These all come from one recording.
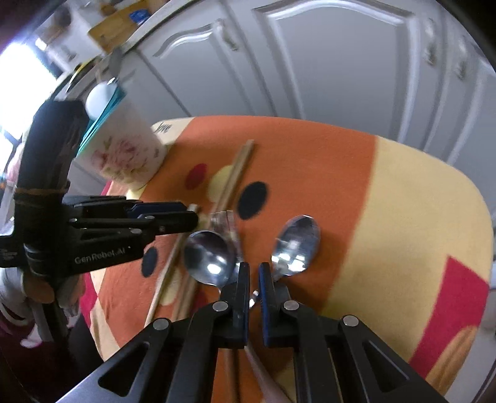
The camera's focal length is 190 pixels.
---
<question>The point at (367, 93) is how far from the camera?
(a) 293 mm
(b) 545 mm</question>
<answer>a</answer>
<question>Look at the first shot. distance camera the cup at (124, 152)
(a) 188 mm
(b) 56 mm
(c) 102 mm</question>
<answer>a</answer>
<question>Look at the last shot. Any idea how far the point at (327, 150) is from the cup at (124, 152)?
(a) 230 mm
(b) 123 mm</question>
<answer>a</answer>
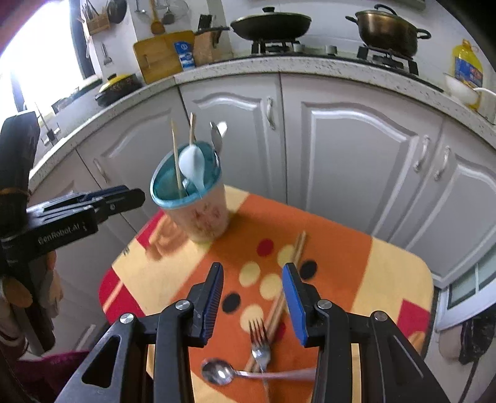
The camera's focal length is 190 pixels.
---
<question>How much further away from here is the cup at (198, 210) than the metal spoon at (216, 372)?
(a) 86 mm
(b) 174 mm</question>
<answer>a</answer>
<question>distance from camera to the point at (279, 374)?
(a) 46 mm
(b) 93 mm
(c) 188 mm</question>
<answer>c</answer>
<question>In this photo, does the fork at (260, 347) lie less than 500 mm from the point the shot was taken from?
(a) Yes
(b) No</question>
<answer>a</answer>
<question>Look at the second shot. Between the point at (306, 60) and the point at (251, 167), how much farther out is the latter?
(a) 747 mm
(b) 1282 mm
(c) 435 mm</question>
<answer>c</answer>
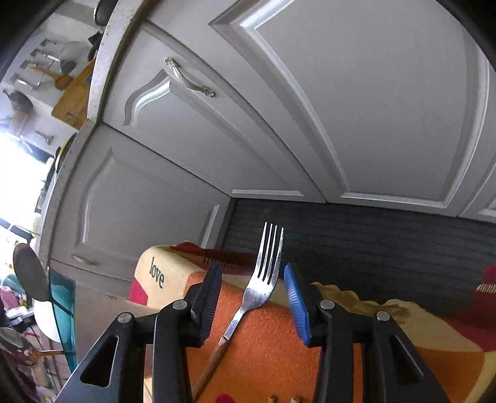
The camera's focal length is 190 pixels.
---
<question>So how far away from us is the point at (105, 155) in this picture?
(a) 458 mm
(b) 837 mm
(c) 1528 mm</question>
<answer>a</answer>
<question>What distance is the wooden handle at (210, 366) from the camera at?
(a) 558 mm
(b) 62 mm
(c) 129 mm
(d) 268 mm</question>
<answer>c</answer>
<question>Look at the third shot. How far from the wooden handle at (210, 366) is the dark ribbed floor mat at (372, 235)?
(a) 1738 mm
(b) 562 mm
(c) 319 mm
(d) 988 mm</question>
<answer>b</answer>
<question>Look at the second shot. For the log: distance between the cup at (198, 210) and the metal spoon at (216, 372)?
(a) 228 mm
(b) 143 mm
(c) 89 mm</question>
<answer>a</answer>
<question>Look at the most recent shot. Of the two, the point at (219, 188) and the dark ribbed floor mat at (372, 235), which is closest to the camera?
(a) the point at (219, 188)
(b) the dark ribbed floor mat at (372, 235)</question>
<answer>b</answer>
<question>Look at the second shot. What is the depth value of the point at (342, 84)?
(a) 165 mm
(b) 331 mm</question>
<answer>b</answer>
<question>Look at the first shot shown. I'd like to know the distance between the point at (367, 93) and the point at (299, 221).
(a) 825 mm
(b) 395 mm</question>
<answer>b</answer>
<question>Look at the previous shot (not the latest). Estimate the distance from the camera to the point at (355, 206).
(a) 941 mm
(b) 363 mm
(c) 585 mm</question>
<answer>c</answer>
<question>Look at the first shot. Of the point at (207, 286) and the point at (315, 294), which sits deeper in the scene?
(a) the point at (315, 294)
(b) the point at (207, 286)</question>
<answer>b</answer>
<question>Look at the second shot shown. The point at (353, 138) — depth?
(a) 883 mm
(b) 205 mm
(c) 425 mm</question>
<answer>c</answer>
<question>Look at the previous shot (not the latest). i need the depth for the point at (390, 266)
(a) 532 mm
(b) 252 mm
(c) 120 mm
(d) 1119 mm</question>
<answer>b</answer>
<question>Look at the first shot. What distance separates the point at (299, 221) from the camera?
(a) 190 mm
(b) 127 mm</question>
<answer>b</answer>
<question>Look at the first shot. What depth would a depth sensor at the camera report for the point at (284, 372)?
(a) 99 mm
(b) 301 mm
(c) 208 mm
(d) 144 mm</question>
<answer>a</answer>
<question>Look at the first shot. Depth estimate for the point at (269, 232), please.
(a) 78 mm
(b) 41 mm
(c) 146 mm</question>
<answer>c</answer>
